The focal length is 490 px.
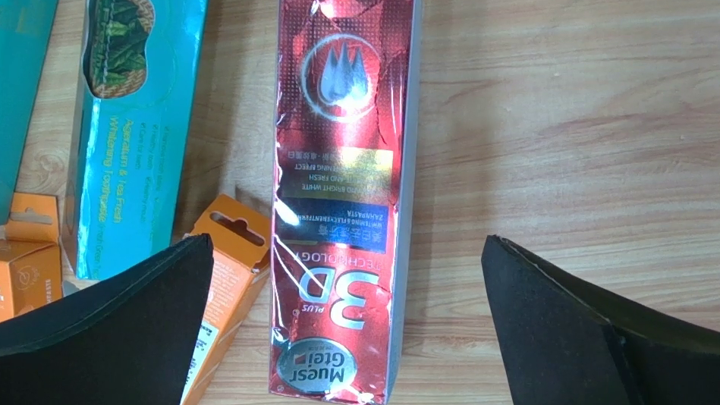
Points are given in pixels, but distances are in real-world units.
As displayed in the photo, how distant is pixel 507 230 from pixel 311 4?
0.14 metres

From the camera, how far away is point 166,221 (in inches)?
8.82

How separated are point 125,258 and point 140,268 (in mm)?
117

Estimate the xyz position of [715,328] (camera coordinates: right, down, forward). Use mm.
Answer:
(167, 59, 233)

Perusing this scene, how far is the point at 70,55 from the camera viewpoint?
0.828ft

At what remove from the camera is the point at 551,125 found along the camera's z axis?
0.740ft

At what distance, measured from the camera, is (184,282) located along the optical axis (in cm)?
12.7

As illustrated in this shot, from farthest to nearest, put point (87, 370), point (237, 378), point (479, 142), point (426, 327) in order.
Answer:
1. point (237, 378)
2. point (426, 327)
3. point (479, 142)
4. point (87, 370)

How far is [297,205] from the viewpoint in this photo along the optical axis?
20.6 cm

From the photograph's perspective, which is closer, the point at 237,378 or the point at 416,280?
the point at 416,280

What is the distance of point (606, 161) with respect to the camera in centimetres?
22.5

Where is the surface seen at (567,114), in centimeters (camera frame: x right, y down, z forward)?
(9.5, -4.0, 22.4)

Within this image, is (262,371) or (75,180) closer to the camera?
(75,180)

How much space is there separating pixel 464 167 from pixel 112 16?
16.6cm

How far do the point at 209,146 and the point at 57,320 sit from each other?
0.574ft

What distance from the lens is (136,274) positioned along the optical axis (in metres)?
0.11

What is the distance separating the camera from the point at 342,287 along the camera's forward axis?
21.0cm

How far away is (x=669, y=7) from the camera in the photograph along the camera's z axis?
0.686 feet

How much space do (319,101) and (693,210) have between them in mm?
176

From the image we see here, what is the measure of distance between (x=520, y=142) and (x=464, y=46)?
0.05 meters

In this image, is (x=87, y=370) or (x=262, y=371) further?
(x=262, y=371)

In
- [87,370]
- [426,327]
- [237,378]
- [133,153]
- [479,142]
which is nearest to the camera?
[87,370]

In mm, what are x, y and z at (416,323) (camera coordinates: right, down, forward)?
(29, 62, 254)
